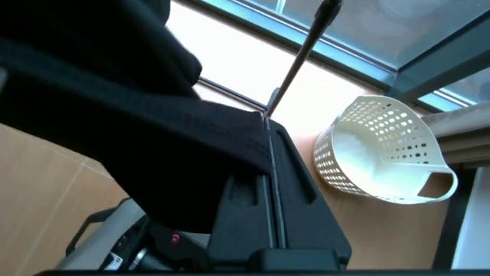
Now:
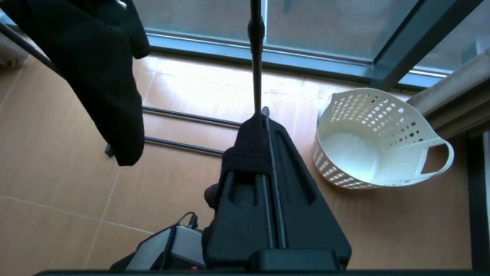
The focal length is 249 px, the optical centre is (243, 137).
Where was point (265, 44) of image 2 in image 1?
[295, 20]
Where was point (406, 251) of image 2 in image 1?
[374, 258]
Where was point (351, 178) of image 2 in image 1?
[350, 183]
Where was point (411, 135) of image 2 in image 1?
[417, 155]
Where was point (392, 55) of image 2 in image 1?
[422, 69]
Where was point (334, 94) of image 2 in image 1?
[358, 96]
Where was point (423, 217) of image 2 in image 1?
[399, 231]
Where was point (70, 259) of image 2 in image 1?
[41, 197]
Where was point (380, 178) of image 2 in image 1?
[374, 188]
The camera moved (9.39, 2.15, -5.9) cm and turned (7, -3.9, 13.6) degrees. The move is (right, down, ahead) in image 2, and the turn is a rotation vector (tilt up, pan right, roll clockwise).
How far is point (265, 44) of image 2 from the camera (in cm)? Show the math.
Same point in image 1: (295, 20)
Lens distortion: small
Without the rotation = (295, 20) rotated by (-7, 3.9, -13.6) degrees = (285, 43)
Parallax in x = 285 - 265 = 20 px
Pixels from centre = 285 - 243 = 42 px
Depth = (focal length × move right - pixels from centre × move ahead) / parallax = (249 × 9.39 - 42 × (-5.9)) / 20 = (2338.11 - (-247.8)) / 20 = 2585.91 / 20 = 129.3 cm
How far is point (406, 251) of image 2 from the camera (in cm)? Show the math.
Same point in image 1: (374, 258)
Lens distortion: small
Without the rotation = (374, 258) rotated by (-7, 3.9, -13.6) degrees = (438, 263)
Parallax in x = 438 - 406 = 32 px
Pixels from centre = 438 - 243 = 195 px
Depth = (focal length × move right - pixels from centre × move ahead) / parallax = (249 × 9.39 - 195 × (-5.9)) / 32 = (2338.11 - (-1150.5)) / 32 = 3488.61 / 32 = 109.0 cm
